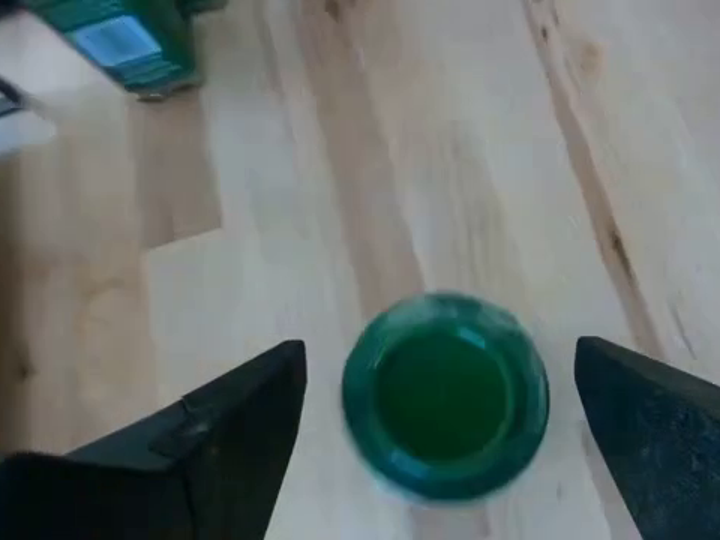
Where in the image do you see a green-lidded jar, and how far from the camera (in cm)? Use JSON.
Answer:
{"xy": [444, 393], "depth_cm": 10.2}

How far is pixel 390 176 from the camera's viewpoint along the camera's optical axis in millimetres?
228

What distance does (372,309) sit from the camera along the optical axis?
216mm

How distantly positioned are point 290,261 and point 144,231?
0.257 ft

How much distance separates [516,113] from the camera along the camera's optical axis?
0.727 feet

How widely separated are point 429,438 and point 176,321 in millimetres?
166

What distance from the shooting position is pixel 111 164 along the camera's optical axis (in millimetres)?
261

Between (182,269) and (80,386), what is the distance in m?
0.07

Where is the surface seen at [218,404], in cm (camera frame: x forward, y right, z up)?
(7.4, -2.1, -2.0)

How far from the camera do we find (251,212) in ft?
0.78

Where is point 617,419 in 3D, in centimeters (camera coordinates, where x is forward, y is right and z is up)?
(8.5, 4.7, -2.7)

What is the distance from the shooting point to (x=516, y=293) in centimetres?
20.4

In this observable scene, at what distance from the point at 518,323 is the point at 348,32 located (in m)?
0.17

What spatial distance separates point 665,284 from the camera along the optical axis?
19.3 centimetres

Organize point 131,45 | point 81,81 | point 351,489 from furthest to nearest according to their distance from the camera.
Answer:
point 81,81, point 131,45, point 351,489

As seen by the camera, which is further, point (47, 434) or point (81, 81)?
point (81, 81)

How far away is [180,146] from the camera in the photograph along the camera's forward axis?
0.835ft

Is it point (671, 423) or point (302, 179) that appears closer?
point (671, 423)
